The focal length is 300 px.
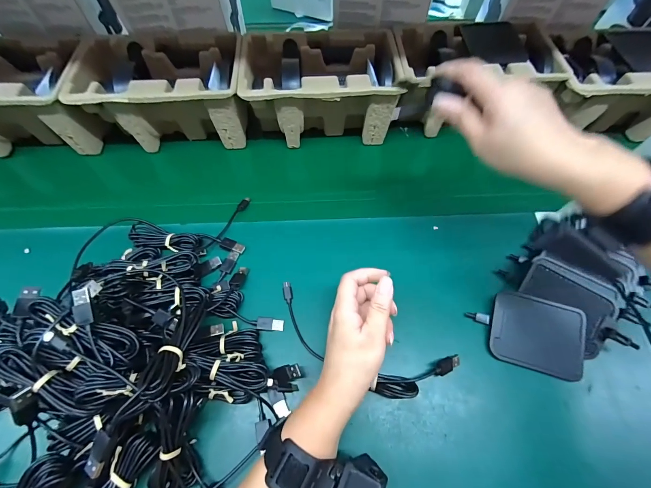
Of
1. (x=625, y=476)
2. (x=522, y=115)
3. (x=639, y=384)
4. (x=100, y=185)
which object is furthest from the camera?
(x=100, y=185)

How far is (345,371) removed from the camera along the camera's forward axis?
0.805 feet

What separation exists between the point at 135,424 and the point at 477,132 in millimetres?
410

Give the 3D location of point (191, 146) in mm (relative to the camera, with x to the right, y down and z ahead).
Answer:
(-225, -164, 499)

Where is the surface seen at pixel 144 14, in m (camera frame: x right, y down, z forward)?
(-0.261, -0.332, 0.430)

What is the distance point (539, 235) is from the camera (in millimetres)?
261

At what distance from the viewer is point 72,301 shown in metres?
0.25

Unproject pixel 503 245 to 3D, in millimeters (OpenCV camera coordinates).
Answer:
(235, 2, 393)

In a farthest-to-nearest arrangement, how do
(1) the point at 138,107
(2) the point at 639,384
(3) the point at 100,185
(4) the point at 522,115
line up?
1. (3) the point at 100,185
2. (1) the point at 138,107
3. (2) the point at 639,384
4. (4) the point at 522,115

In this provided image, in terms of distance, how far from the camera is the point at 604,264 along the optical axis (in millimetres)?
241

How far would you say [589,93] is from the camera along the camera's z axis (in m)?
0.40

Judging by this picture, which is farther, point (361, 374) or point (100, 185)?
point (100, 185)

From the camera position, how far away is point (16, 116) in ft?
1.38

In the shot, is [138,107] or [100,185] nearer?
[138,107]

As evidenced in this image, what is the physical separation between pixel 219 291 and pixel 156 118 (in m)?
0.29

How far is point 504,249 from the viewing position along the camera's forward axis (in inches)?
15.38

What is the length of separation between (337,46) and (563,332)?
1.636 feet

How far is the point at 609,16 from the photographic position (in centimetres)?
57.7

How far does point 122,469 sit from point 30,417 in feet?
0.28

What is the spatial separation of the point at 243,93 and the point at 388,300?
31.8 centimetres

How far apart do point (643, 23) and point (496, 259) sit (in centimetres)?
56.7

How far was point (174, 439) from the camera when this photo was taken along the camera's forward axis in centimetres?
25.1

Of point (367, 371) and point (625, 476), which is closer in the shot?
point (367, 371)
